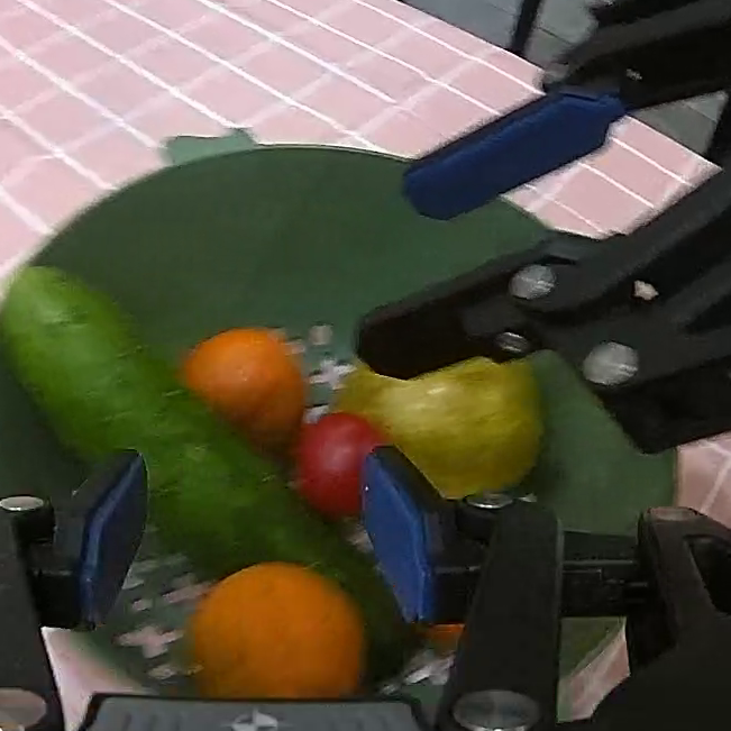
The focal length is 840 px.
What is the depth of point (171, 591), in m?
0.242
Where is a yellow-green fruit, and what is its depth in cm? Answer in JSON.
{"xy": [458, 422], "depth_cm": 23.4}
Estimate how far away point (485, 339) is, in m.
0.151
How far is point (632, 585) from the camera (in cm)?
9.0
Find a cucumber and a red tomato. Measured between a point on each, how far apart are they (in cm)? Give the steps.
Cucumber: at (158, 416), depth: about 21.4 cm
Red tomato: at (334, 460), depth: about 22.8 cm
Difference in the image plane: about 4.9 cm
Depth difference = 22.8 - 21.4 = 1.4 cm
Straight-line distance = sqrt(difference in the image plane^2 + depth difference^2) = sqrt(4.9^2 + 1.4^2) = 5.1 cm
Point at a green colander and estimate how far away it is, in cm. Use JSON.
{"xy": [283, 215], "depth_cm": 29.4}
